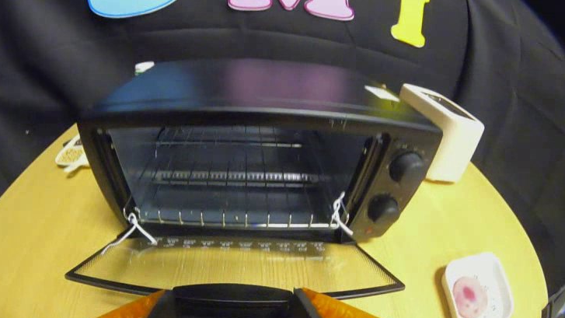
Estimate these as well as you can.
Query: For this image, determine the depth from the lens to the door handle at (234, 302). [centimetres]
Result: 12.5 centimeters.
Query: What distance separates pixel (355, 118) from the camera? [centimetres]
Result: Maybe 20.4 centimeters.
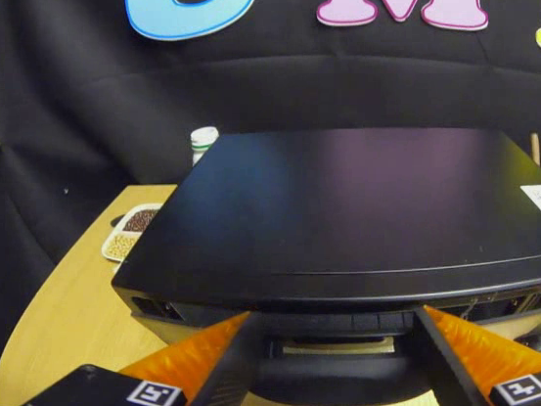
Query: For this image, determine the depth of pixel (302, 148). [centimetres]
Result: 28.5 centimeters.
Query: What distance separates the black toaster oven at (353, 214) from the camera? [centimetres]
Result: Maybe 19.9 centimeters.
